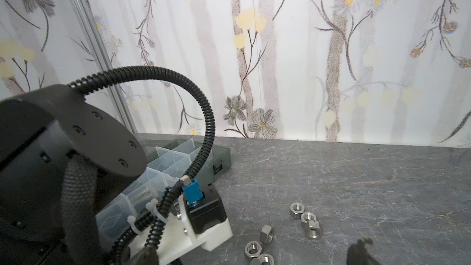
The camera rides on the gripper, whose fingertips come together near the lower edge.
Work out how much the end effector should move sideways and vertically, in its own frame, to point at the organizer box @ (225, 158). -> Left by 5.8 cm, down by 13.8 cm.
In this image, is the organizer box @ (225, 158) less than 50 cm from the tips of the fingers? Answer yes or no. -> Yes.
